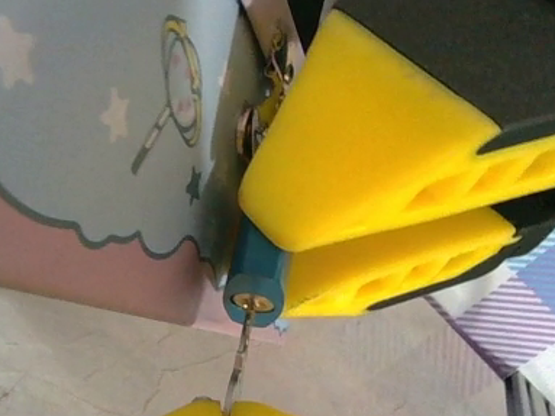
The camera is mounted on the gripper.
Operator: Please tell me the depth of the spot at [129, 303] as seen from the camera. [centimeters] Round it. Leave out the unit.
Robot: 8
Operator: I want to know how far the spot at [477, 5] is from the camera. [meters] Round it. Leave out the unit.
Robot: 0.10
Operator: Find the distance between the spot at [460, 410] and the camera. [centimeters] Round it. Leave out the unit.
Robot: 49
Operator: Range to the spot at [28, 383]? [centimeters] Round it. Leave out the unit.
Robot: 21
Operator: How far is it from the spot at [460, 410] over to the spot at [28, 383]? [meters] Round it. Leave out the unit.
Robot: 0.38
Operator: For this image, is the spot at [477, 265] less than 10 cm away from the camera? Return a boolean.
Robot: False
